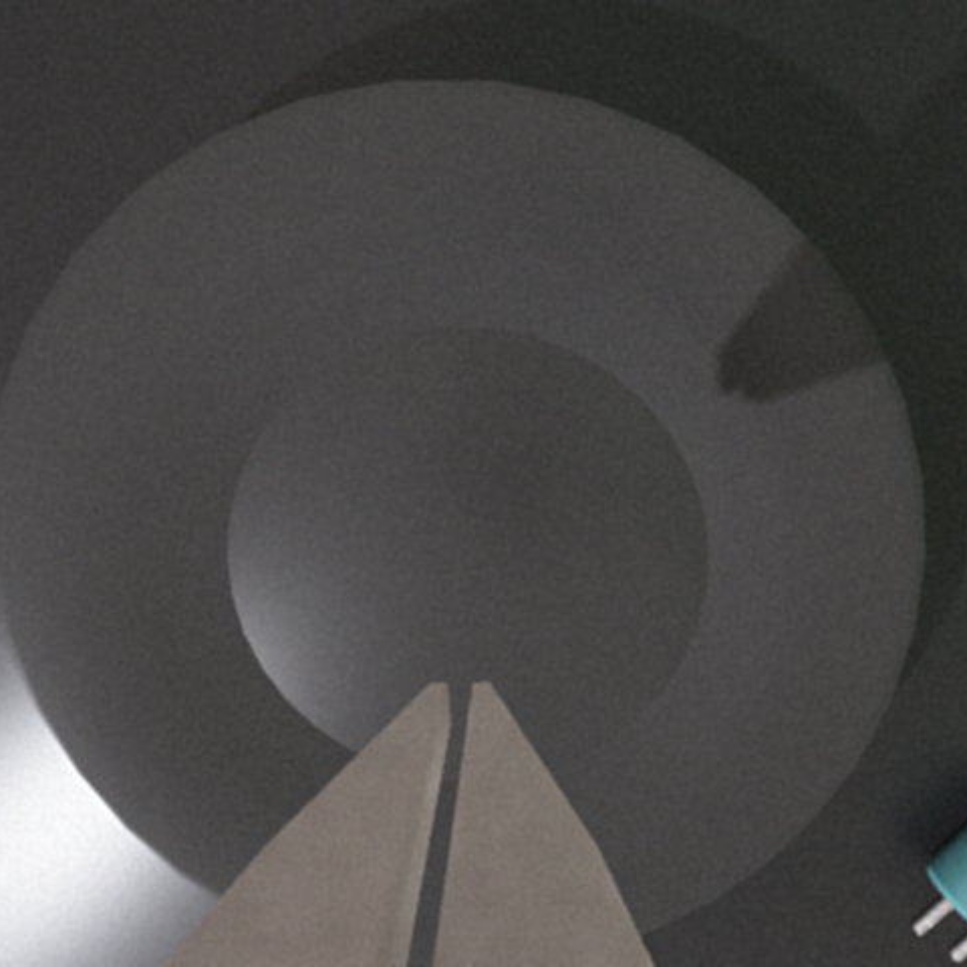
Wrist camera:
the plate located at column 456, row 486 up/down offset (gripper frame):
27 millimeters up
pixel column 567, row 244 up/down offset (gripper frame):
93 millimeters up
pixel column 627, row 822 up/down offset (gripper frame):
82 millimeters down
the plate located at column 456, row 486 sideways distance from gripper:
7 millimeters left
pixel column 567, row 244 side relative to gripper (left/right):
right
left or right from the jaws to pixel column 627, row 822:
right
